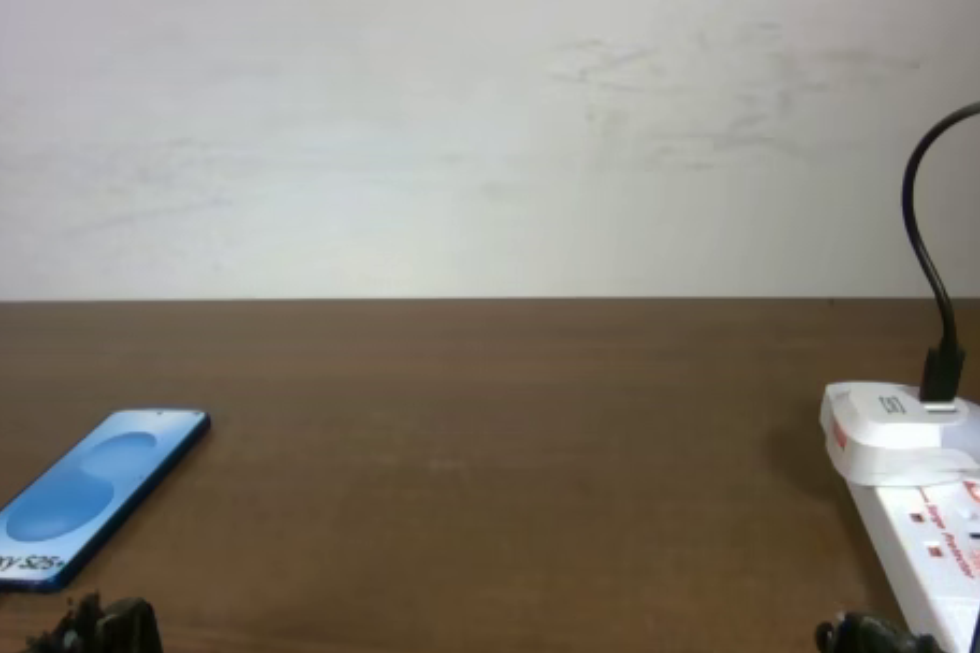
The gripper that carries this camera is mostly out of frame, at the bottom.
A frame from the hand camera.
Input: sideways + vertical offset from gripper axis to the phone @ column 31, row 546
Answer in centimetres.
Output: left: 24.8 cm and down: 15.7 cm
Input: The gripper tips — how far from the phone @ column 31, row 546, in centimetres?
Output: 36.8 cm
